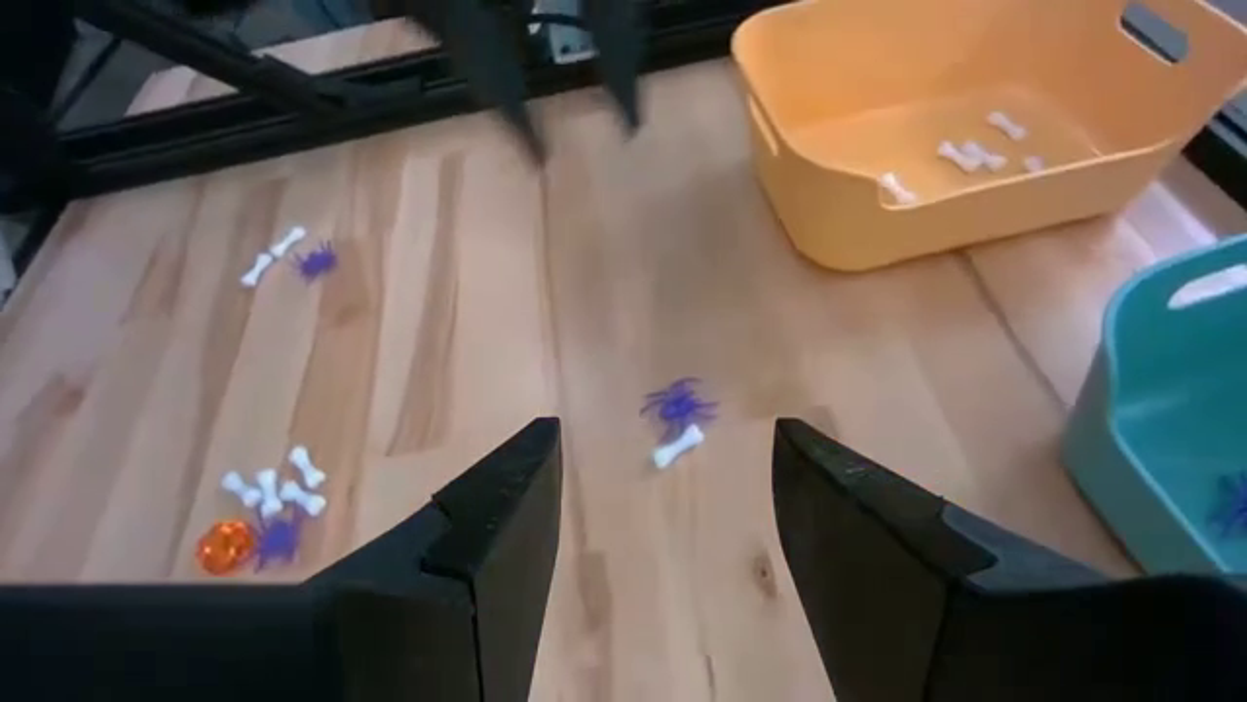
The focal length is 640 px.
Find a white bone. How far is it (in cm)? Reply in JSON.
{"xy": [669, 451], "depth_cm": 27.9}
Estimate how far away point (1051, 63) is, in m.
0.36
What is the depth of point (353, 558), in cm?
6.1
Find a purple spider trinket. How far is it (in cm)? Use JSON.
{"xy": [1232, 486], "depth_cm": 23.1}
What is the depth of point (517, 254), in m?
0.37
